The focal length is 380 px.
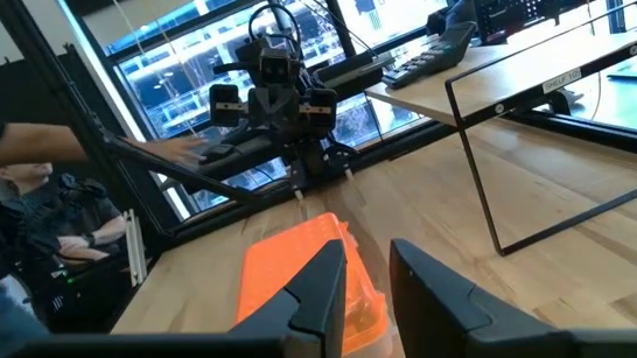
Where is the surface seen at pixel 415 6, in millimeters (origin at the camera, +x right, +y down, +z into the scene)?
(862, -1522, 3329)

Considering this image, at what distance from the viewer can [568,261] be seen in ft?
1.062

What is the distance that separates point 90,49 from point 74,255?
2759 mm

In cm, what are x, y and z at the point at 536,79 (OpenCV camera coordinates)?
(19.6, -8.9, 33.3)

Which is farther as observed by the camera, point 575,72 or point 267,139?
point 267,139

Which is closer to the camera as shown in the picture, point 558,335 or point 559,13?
point 558,335

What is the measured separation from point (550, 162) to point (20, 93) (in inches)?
111.09

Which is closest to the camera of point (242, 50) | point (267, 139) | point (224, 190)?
point (242, 50)

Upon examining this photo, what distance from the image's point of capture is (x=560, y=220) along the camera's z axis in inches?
14.84

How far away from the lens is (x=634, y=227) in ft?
1.073

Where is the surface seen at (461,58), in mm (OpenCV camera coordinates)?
(212, -178, 555)

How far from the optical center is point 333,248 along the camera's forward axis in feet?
0.318

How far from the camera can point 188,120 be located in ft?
11.220

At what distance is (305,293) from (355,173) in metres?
0.703

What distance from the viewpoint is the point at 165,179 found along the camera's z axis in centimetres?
83.5

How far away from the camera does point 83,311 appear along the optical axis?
822 millimetres

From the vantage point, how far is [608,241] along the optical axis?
0.325 metres

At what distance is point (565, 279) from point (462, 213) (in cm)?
16.8

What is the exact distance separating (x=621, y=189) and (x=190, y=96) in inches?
134.00

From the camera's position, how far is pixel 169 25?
3.242m

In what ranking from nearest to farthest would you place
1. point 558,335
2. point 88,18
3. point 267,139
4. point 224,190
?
point 558,335
point 224,190
point 267,139
point 88,18

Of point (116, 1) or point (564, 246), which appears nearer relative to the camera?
point (564, 246)

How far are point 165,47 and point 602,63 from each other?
3.474 m
